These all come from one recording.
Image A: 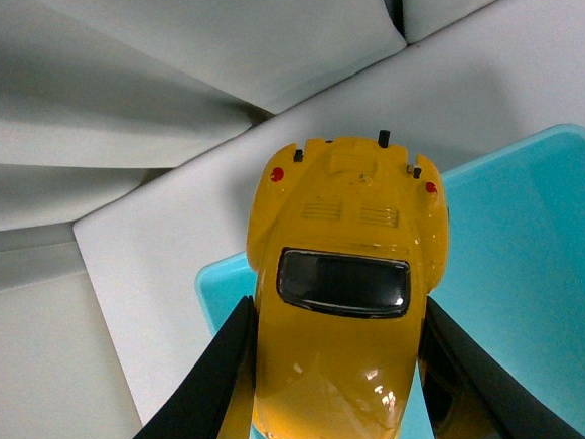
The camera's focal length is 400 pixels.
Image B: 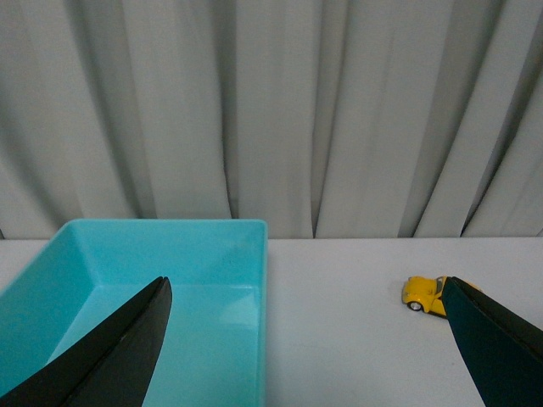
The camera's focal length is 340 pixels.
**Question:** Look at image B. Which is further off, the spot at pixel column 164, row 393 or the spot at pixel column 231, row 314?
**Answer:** the spot at pixel column 231, row 314

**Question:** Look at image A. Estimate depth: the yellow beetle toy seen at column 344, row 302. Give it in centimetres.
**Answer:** about 8.1 cm

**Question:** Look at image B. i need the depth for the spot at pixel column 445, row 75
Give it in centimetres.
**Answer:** about 42.2 cm

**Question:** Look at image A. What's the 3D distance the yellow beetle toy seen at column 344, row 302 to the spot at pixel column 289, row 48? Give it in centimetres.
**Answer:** about 15.9 cm

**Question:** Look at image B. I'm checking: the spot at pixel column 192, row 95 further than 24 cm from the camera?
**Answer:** yes

